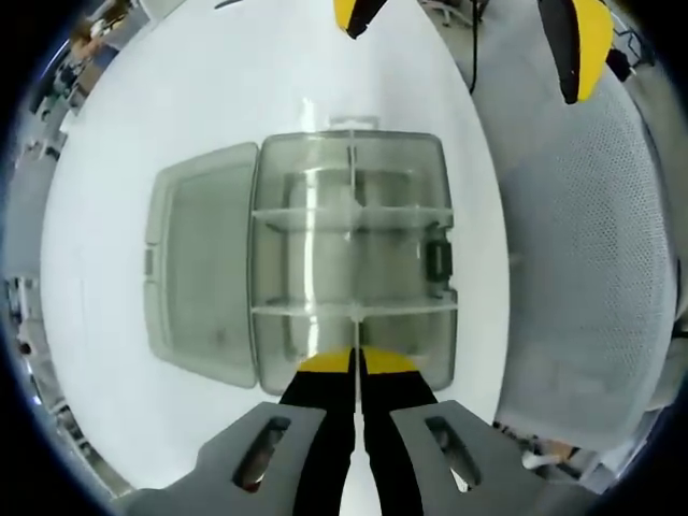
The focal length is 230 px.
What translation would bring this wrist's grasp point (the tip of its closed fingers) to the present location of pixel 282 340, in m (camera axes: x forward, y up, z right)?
(0.028, -0.015, -0.050)

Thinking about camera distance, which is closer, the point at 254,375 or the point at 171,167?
the point at 254,375

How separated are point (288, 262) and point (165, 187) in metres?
0.140

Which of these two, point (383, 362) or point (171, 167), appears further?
point (171, 167)

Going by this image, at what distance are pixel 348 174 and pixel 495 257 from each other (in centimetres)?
14.2

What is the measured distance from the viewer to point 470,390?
6.24 inches

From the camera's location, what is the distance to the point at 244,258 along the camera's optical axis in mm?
152

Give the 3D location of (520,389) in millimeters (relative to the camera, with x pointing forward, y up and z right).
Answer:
(149, -139, 166)

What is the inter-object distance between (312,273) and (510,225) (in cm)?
20.1

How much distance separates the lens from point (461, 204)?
0.176 meters

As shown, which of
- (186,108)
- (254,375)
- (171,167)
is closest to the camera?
(254,375)

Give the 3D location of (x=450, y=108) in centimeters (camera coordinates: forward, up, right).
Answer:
(18.8, 14.7, 10.0)

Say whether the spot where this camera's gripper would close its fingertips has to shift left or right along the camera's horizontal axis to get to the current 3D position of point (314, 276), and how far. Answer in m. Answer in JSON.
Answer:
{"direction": "left", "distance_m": 0.027}

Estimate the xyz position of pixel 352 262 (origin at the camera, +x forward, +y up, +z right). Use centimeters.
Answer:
(16.7, -0.9, -0.2)

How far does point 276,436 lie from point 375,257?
0.136m

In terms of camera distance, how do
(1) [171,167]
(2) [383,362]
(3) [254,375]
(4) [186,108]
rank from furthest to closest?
(4) [186,108], (1) [171,167], (3) [254,375], (2) [383,362]

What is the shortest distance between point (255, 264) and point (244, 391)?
121 mm

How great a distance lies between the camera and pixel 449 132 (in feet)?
0.602

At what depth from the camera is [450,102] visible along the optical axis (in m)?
0.189

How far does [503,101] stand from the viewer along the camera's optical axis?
6.78 inches

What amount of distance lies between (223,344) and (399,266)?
5.62 inches

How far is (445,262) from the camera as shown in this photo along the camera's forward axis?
5.13 inches

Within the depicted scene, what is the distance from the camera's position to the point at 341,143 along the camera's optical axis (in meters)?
0.138

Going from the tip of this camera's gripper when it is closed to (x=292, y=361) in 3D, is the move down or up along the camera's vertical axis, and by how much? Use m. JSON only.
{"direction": "down", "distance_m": 0.034}

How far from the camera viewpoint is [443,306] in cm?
11.5

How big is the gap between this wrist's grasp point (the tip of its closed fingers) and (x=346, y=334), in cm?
3.8

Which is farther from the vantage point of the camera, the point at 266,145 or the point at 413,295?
the point at 413,295
